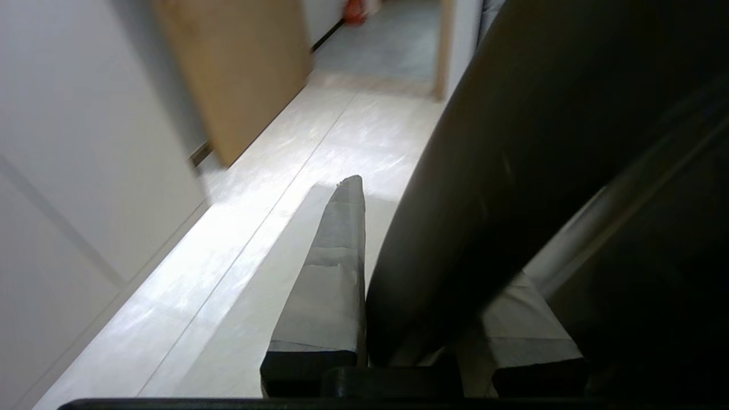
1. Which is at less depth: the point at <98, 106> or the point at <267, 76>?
The point at <98, 106>.
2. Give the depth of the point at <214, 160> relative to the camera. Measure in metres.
2.14 meters.
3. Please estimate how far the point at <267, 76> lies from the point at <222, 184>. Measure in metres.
0.74 meters.
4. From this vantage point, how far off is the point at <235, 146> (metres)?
2.11 meters.
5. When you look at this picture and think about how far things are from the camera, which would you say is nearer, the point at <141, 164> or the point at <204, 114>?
The point at <141, 164>.
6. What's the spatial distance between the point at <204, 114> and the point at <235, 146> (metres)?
0.29 meters.
